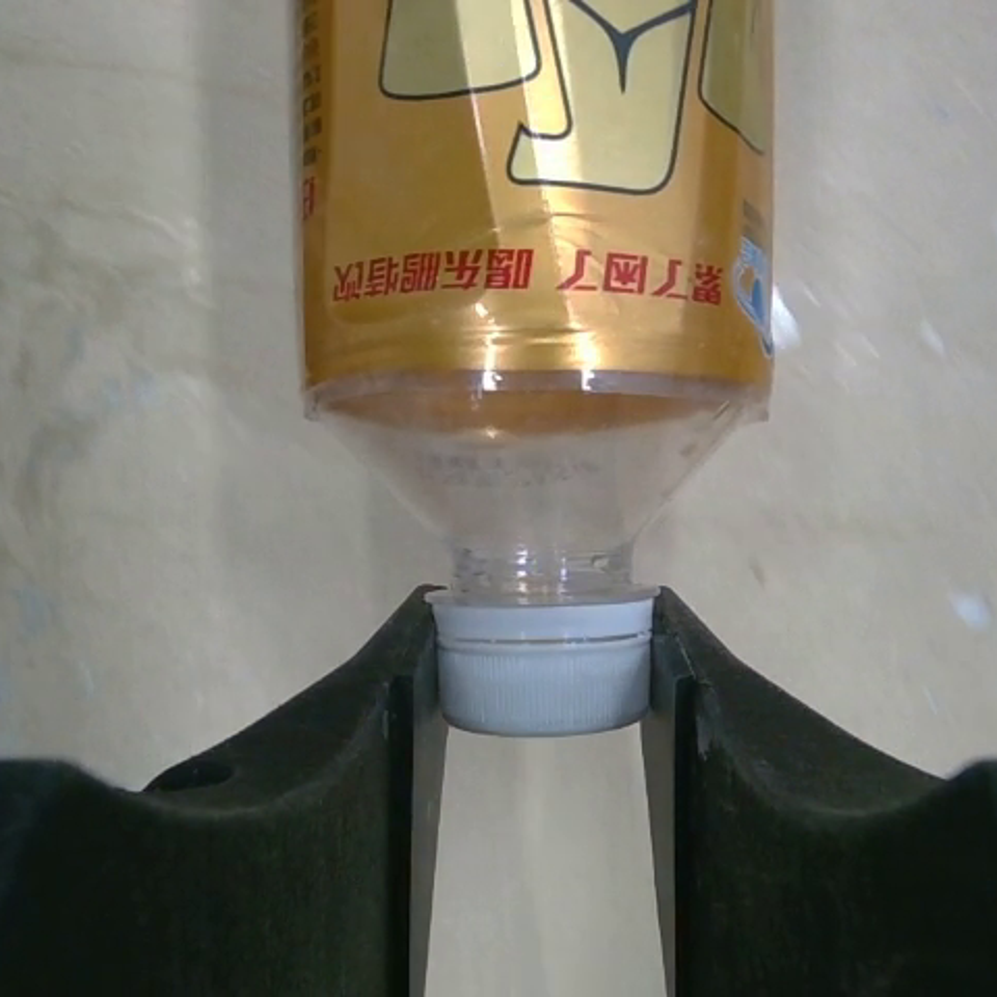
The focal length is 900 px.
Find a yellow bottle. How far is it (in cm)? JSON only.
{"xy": [534, 144], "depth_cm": 9.9}
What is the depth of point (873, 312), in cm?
20.9
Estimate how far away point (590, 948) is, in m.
0.202
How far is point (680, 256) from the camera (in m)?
0.104
